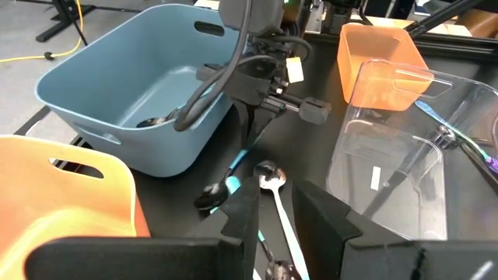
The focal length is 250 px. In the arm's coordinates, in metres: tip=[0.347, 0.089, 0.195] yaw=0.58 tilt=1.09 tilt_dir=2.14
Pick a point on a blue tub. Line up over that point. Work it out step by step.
Blue tub: pixel (125, 81)
Where the gripper would land: below the picture
Error right in the picture ≈ -0.218 m
Error up in the picture ≈ 0.297 m
Picture right, in the arm's axes = (cos(yaw), sin(yaw)) = (cos(0.58), sin(0.58)) = (0.836, 0.548)
Picture up, in the arm's axes = (-sin(yaw), cos(yaw)) = (-0.548, 0.836)
Move = error right × picture right + error up × picture up = -0.218 × (0.836, 0.548) + 0.297 × (-0.548, 0.836) = (-0.345, 0.129) m
Target = tip + move = (0.347, 0.089) + (-0.345, 0.129) = (0.002, 0.218) m
Distance to move = √((-0.345)² + 0.129²) = 0.368 m
Lined up before the move (within 0.02 m)? 0.368 ≥ 0.02, so no
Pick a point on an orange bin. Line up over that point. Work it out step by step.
Orange bin: pixel (59, 203)
Where the gripper would land: below the picture
Error right in the picture ≈ -0.233 m
Error up in the picture ≈ 0.086 m
Picture right, in the arm's axes = (cos(yaw), sin(yaw)) = (cos(0.58), sin(0.58)) = (0.836, 0.548)
Picture up, in the arm's axes = (-sin(yaw), cos(yaw)) = (-0.548, 0.836)
Move = error right × picture right + error up × picture up = -0.233 × (0.836, 0.548) + 0.086 × (-0.548, 0.836) = (-0.242, -0.056) m
Target = tip + move = (0.347, 0.089) + (-0.242, -0.056) = (0.105, 0.033) m
Distance to move = √((-0.242)² + (-0.056)²) = 0.248 m
Lined up before the move (within 0.02 m)? 0.248 ≥ 0.02, so no
